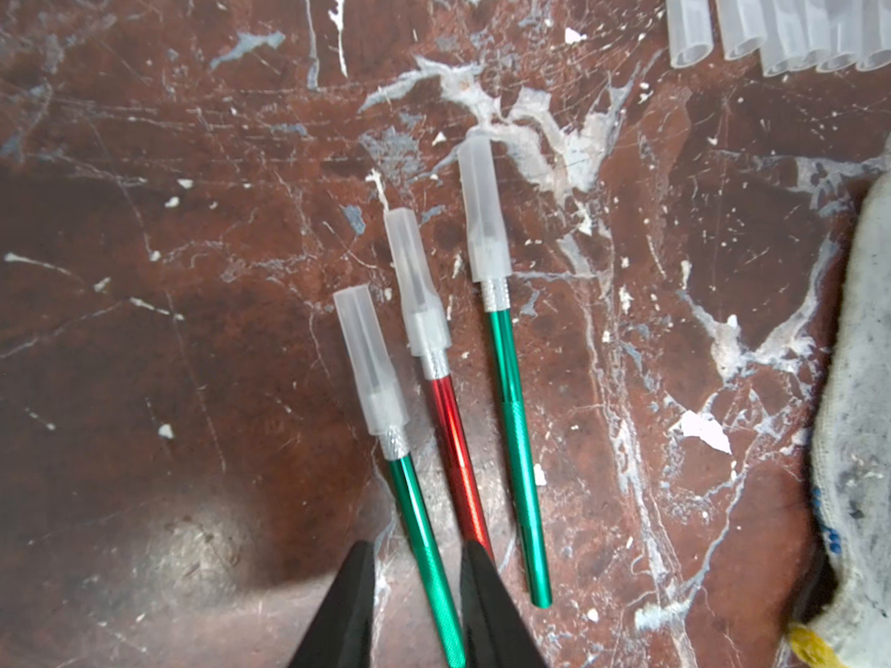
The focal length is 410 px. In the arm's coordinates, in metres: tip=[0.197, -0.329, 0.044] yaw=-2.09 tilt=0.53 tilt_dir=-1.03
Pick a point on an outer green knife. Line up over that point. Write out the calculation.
Outer green knife: pixel (407, 492)
Where the gripper would land: (386, 502)
Offset right in the image ≈ 0.004 m
Offset up in the image ≈ 0.005 m
Image right, in the arm's axes = (cos(yaw), sin(yaw)) = (cos(-2.09), sin(-2.09)) = (-0.496, -0.868)
Image up, in the arm's axes = (-sin(yaw), cos(yaw)) = (0.868, -0.496)
Move = offset right × image right + offset up × image up = 0.004 × (-0.496, -0.868) + 0.005 × (0.868, -0.496) = (0.002, -0.006) m
Goal = tip + move = (0.197, -0.329) + (0.002, -0.006) = (0.199, -0.335) m
Length of the move = √(0.002² + (-0.006)²) = 0.006 m
Lined up before the move (within 0.02 m)? 0.006 < 0.02, so yes
